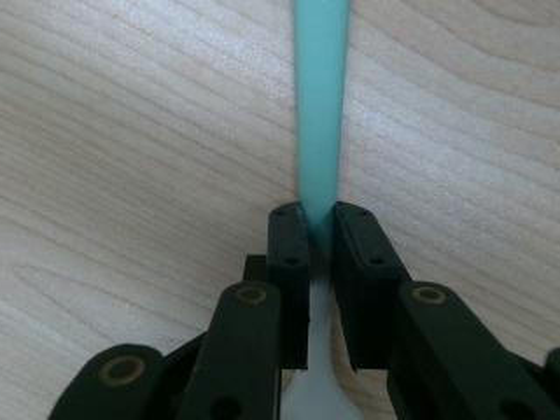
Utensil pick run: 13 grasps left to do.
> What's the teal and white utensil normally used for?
Eating food
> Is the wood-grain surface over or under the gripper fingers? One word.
Under
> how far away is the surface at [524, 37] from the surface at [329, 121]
Close to 2.5 inches.
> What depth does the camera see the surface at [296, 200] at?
The camera is 3.8 inches from the surface at [296, 200].
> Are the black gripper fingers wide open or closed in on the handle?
Closed in on the handle
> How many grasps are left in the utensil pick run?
13 grasps
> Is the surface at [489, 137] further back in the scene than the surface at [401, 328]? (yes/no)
yes
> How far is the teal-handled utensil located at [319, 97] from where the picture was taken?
3.3 inches from the camera.
